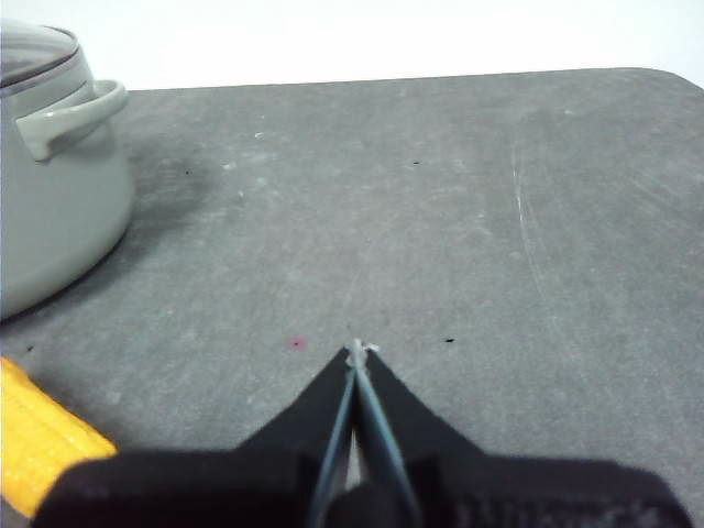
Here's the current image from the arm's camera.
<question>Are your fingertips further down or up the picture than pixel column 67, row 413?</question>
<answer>Up.</answer>
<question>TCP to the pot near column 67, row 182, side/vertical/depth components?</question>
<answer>18 cm to the left, 1 cm up and 18 cm forward.</answer>
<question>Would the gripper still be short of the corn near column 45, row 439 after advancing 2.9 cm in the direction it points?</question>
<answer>Yep.</answer>
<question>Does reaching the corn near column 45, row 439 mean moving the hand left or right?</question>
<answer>Left.</answer>
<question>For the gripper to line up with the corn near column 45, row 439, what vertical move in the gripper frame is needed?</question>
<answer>7 cm down.</answer>
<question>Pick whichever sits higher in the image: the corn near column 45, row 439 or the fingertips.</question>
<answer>The fingertips.</answer>
